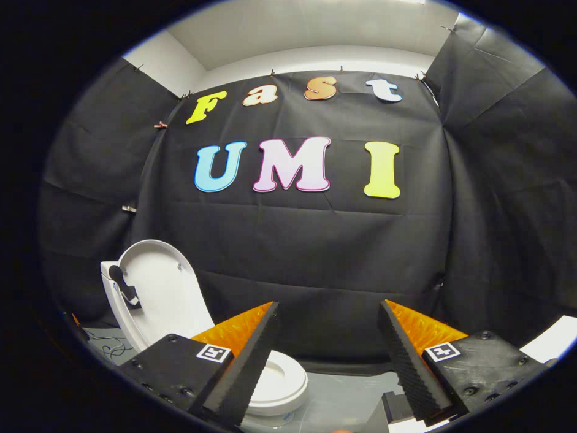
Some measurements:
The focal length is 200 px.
Could you estimate how far the point at x=267, y=190 is from the camera? Measure in inches. No need to be exact. Tell me briefly.

About 35 inches.

From the camera's point of view, is the point at x=412, y=287 or the point at x=474, y=302 farther away? Tell me briefly.

The point at x=412, y=287, by depth.

how about the point at x=379, y=254, is it farther than 56 inches from the camera

no

Please determine how far apart the point at x=366, y=316 and the point at x=412, y=287 are. Measure in inches. No need to be exact. Tell me briefly.

Estimated: 9 inches.

am i right that the point at x=366, y=316 is further from camera than the point at x=338, y=140

no

distance from camera to the point at x=434, y=118? Measure in inches. No need to be exact. Tell me briefly.

Estimated at 28 inches.

If you measured straight from the point at x=434, y=118 to the point at x=338, y=140 with a ruler, what would you get? Measure in inches. No need to be exact. Tell me briefly.

22 inches or so.

Next, the distance between the point at x=267, y=190 and the point at x=474, y=302. Measure in inches. No need to be exact. Tell me briefly.

Somewhere around 39 inches.

